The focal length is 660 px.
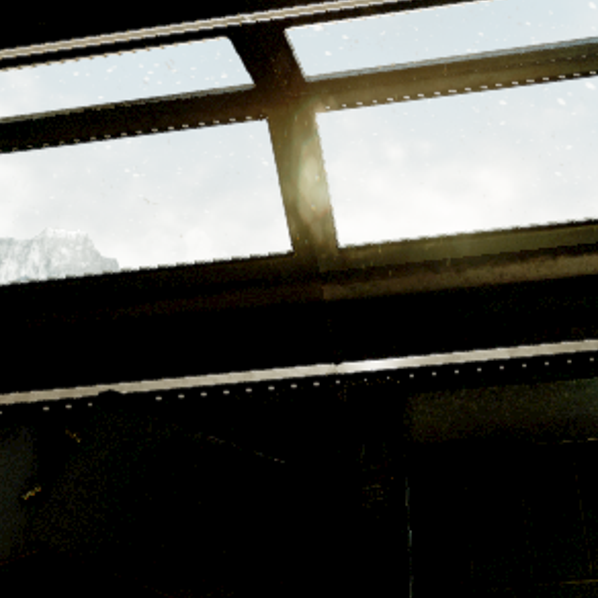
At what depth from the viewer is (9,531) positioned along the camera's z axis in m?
3.24

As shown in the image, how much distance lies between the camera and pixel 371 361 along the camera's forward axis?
9.67ft

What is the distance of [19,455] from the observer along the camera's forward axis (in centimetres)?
336

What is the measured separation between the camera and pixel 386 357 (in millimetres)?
2925

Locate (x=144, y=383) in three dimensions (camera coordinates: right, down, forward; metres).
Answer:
(-0.66, 0.35, 3.25)

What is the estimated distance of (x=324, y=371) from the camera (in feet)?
9.92

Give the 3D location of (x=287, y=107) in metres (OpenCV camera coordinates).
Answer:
(-0.04, -0.77, 2.56)

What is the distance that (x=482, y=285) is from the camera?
2.69m

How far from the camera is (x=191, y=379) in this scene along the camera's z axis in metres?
3.19

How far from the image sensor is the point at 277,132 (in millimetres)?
2612

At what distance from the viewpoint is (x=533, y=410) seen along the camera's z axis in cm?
272
